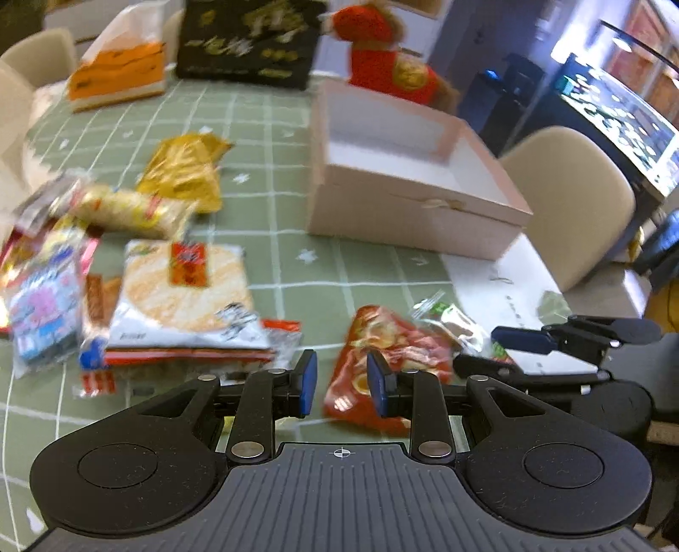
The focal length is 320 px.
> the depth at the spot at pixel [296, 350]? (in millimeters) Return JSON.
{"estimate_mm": 194}
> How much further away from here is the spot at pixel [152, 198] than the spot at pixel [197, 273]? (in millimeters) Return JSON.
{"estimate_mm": 31}
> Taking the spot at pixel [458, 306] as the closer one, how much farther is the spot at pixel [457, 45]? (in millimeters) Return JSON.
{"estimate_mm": 1954}
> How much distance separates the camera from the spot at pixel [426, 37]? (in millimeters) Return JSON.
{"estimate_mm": 1008}
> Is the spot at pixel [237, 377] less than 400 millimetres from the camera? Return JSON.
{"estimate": true}
